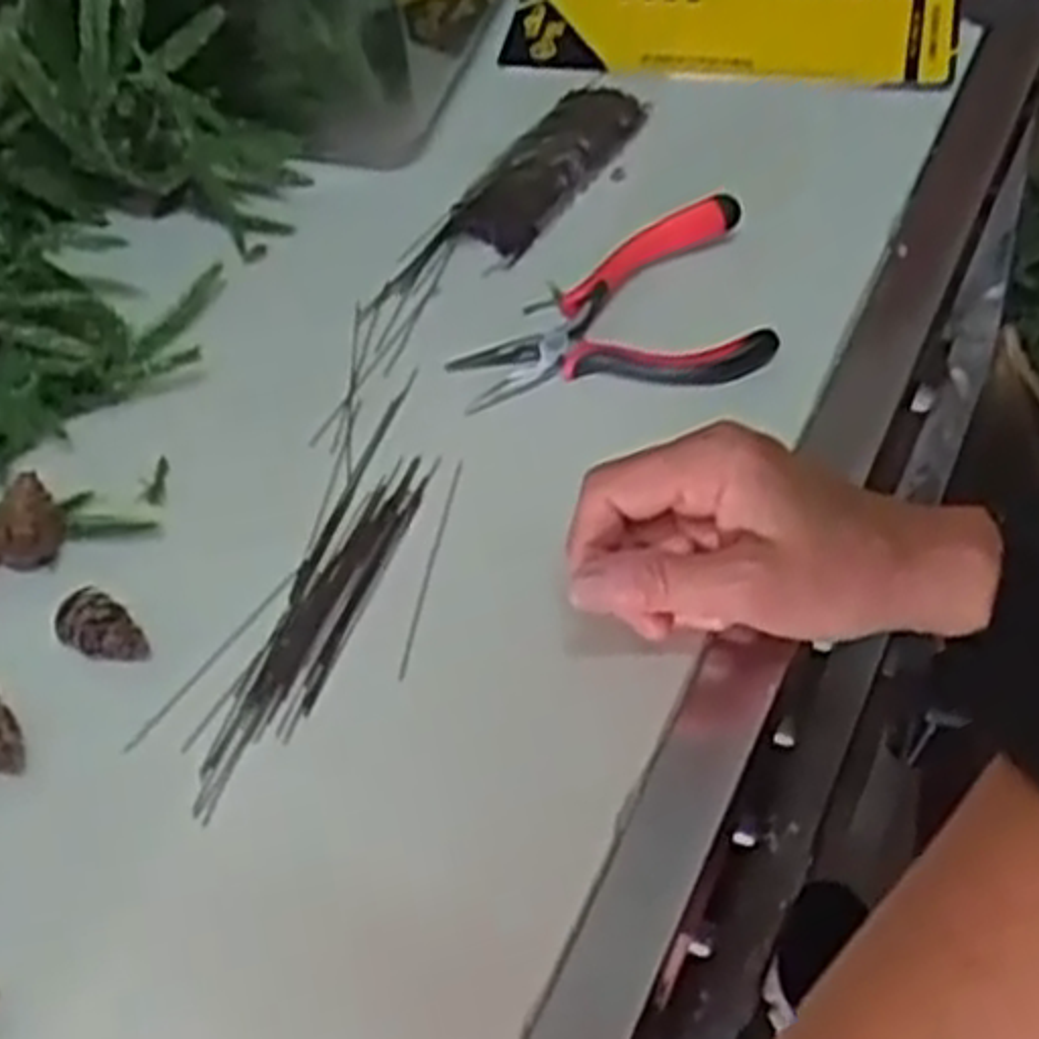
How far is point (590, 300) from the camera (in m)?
0.582
